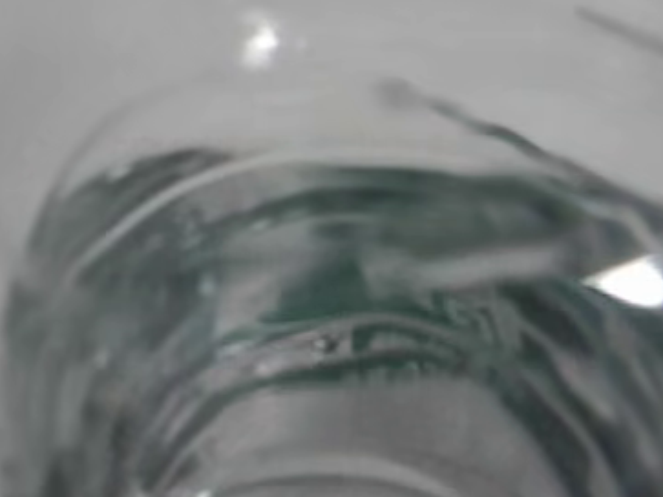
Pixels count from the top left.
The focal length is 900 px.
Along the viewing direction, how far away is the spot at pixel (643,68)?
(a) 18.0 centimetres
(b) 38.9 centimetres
(b)
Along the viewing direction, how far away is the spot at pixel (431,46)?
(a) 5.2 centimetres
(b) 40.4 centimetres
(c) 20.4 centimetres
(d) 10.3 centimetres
(b)
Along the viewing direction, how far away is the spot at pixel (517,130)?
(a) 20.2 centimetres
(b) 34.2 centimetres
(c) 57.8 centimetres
(b)
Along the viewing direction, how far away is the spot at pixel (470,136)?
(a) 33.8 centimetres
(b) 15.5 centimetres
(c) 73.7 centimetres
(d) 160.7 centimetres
(a)
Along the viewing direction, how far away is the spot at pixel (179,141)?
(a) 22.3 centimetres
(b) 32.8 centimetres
(b)
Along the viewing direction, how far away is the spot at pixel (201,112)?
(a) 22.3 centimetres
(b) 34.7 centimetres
(b)
